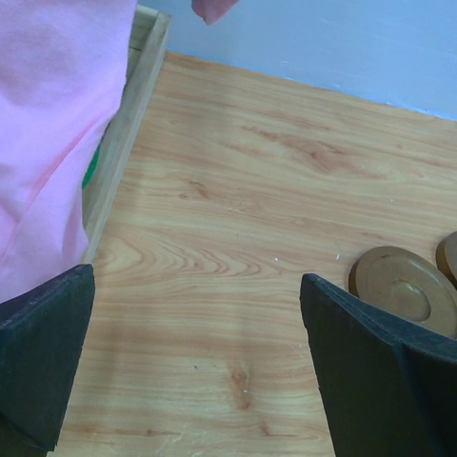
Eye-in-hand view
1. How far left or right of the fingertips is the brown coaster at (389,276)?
Right by 174 mm.
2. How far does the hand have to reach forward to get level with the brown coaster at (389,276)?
Approximately 108 mm.
